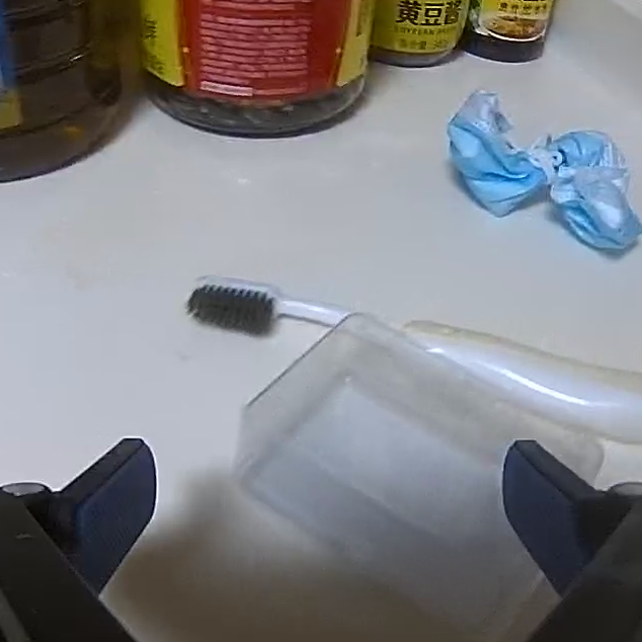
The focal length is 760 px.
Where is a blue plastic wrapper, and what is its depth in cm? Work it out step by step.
Location: (584, 174)
Opposite edges: (449, 138), (629, 202)
Span in the image = sqrt((629 - 449)**2 + (202 - 138)**2) = 191 px
Real span ~ 7.9 cm
Depth = focal length * real span / span in the image = 760 * 7.9 / 191 = 31.4 cm
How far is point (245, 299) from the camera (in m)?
0.253
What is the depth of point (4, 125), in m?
0.284
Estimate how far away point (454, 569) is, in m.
0.194
